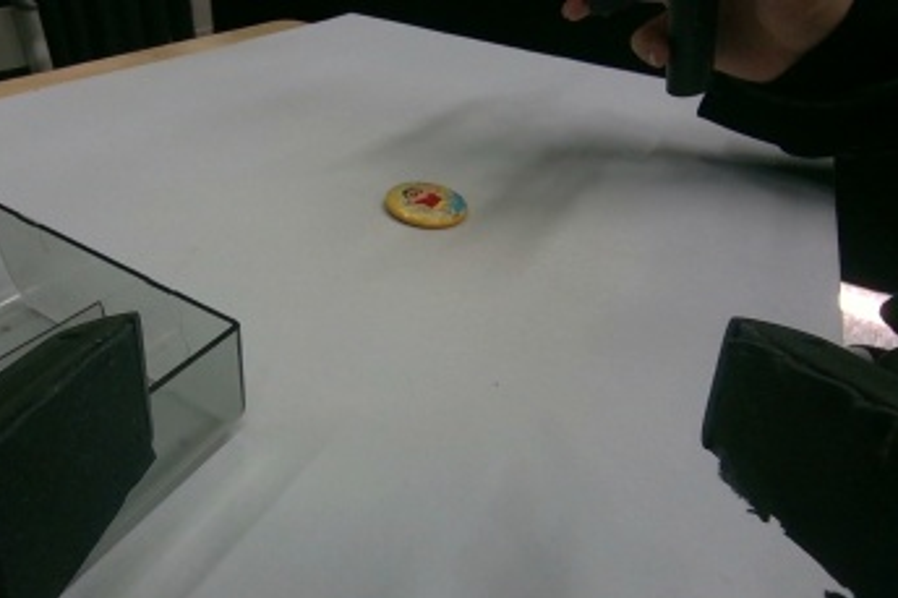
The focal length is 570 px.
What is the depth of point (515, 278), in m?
0.261
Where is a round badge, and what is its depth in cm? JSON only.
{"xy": [424, 204], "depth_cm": 29.7}
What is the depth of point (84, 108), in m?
0.389
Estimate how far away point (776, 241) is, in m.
0.304
